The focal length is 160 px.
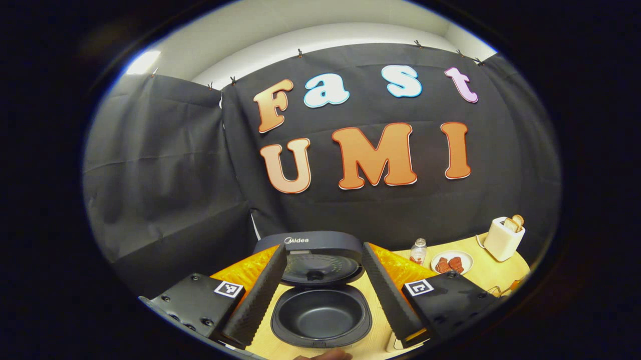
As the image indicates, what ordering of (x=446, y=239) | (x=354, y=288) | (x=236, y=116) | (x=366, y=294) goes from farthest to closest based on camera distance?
(x=236, y=116) → (x=446, y=239) → (x=366, y=294) → (x=354, y=288)

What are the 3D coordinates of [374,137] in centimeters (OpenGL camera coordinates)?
(24.1, 23.3, -66.8)

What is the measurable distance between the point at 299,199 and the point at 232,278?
2.642 ft

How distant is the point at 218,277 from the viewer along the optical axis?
0.245ft

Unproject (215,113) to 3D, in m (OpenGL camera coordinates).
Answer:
(-0.791, 0.592, -0.891)

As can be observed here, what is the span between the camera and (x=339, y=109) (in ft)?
2.284

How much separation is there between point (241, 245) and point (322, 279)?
0.810 meters

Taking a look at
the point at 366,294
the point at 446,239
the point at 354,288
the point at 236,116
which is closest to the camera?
the point at 354,288

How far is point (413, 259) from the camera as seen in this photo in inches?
17.66

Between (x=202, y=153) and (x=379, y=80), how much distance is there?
1081 millimetres

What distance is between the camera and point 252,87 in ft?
2.792

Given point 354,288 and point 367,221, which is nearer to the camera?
point 354,288

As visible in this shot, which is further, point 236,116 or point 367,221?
point 236,116

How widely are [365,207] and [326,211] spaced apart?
8.19 inches

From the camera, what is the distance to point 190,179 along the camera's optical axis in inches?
25.32

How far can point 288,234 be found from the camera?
0.779 ft

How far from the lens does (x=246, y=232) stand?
96.0cm

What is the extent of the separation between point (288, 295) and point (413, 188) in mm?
683

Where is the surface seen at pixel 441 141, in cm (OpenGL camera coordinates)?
(55.1, 21.9, -56.0)

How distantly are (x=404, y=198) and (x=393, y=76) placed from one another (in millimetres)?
696

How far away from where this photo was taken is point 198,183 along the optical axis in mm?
688

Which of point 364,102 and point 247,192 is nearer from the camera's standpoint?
point 364,102

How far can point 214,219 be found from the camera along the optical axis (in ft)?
2.382
